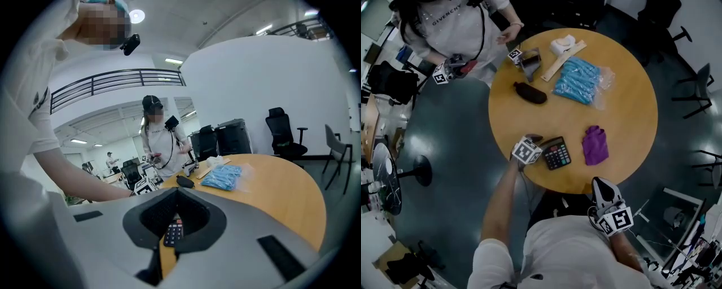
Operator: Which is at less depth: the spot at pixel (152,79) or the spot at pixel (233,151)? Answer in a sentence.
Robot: The spot at pixel (233,151) is closest.
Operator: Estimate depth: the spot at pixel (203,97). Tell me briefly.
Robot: Close to 2.34 m.
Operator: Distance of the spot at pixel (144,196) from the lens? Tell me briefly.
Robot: 0.08 m, roughly.
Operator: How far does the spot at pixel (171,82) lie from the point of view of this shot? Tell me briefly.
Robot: 2.70 m, roughly.
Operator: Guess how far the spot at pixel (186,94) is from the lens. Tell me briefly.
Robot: Looks like 2.70 m.
